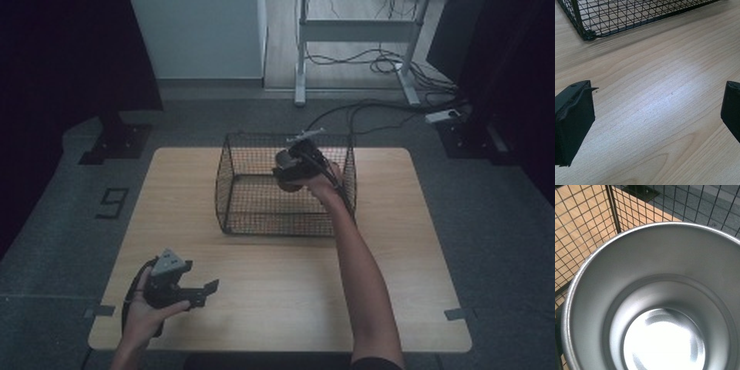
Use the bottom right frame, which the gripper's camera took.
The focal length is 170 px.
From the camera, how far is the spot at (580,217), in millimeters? Roughly 346 millimeters.
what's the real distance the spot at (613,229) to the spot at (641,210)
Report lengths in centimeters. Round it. Roughly 8 centimeters.
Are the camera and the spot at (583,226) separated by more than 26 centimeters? Yes.
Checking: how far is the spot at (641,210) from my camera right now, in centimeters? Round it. Roughly 35 centimeters.
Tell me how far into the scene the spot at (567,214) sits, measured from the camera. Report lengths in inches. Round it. Roughly 14 inches.
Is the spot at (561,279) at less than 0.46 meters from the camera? Yes.
